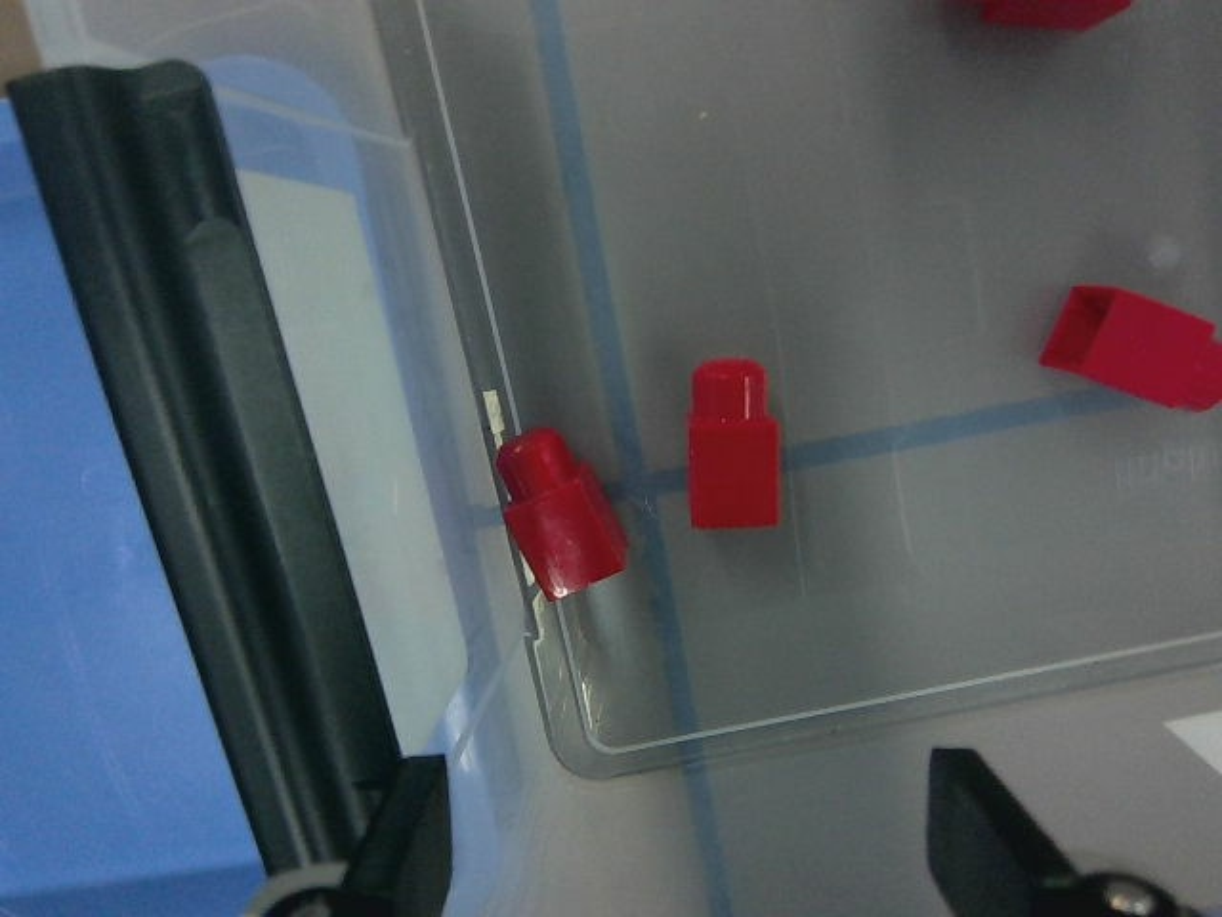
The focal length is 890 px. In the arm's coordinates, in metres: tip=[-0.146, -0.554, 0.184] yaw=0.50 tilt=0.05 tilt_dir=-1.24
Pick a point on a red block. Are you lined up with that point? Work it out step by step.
Red block: pixel (732, 430)
Spot straight below the gripper: (654, 528)
Gap right in the picture: about 0.026 m
Gap up in the picture: about 0.044 m
Picture right, in the arm's axes = (cos(yaw), sin(yaw)) = (cos(0.50), sin(0.50)) = (0.878, 0.479)
Picture up, in the arm's axes = (-sin(yaw), cos(yaw)) = (-0.479, 0.878)
Move = gap right * picture right + gap up * picture up = 0.026 * (0.878, 0.479) + 0.044 * (-0.479, 0.878) = (0.002, 0.051) m
New position = tip + move = (-0.146, -0.554) + (0.002, 0.051) = (-0.144, -0.503) m
Length of the move = sqrt(0.002^2 + 0.051^2) = 0.051 m
Lined up (within 0.02 m)? 0.051 >= 0.02, so no
